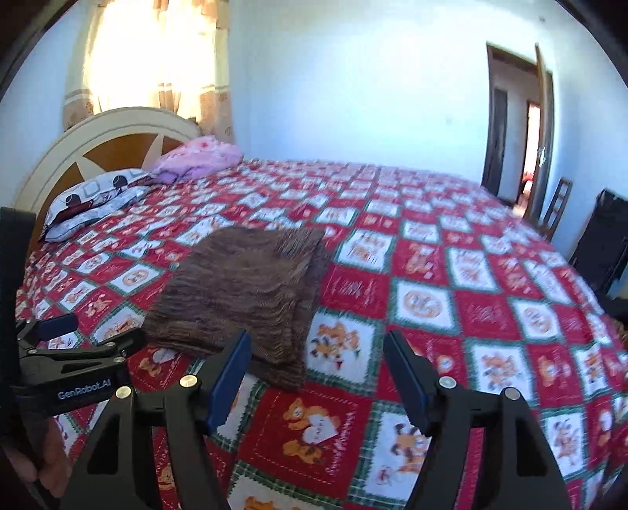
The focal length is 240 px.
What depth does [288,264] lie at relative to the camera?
0.317 meters

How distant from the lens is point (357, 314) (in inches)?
10.57

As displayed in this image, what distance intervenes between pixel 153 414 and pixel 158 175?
1.114 m

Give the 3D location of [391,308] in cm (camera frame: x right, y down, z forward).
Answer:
(8.7, 5.2, 27.6)

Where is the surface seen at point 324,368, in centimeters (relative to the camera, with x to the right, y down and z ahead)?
(0.5, 9.6, 20.8)

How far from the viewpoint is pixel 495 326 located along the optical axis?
233mm

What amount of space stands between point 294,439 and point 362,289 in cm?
20.3

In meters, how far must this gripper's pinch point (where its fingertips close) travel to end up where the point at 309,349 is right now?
0.107

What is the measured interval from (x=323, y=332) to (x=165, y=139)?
1505 millimetres

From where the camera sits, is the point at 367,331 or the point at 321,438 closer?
the point at 321,438

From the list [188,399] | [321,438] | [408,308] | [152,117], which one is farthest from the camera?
[152,117]

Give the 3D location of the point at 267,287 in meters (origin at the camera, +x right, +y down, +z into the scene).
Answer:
(-0.061, 0.027, 0.276)

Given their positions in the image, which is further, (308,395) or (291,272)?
(291,272)

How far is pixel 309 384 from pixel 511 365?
218 millimetres

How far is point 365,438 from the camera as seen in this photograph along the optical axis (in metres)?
0.148

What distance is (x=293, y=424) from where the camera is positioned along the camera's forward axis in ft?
0.522

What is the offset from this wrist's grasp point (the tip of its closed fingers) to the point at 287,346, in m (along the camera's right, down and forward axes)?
(-0.030, 0.038, 0.078)

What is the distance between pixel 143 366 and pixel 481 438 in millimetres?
322

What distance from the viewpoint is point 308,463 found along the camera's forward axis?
131 mm

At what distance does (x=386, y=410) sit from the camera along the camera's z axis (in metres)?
0.167

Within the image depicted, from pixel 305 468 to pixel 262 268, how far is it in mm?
243

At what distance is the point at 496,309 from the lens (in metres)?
0.260

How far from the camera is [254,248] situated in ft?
1.168

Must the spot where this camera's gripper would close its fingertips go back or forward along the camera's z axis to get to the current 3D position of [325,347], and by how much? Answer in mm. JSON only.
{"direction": "forward", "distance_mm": 99}

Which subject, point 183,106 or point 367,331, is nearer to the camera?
point 367,331

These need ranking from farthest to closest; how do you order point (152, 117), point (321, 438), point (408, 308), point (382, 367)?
point (152, 117) > point (408, 308) > point (382, 367) > point (321, 438)

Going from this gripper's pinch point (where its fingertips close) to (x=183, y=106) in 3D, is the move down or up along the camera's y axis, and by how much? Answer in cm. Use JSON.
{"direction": "up", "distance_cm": 108.6}
